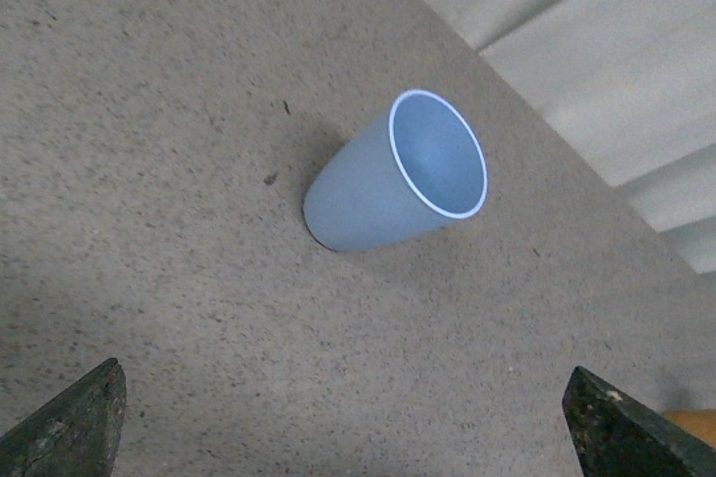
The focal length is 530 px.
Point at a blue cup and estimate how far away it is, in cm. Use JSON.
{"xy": [366, 194], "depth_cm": 29.8}
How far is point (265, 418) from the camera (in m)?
0.307
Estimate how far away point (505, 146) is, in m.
0.538
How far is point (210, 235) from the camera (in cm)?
32.0
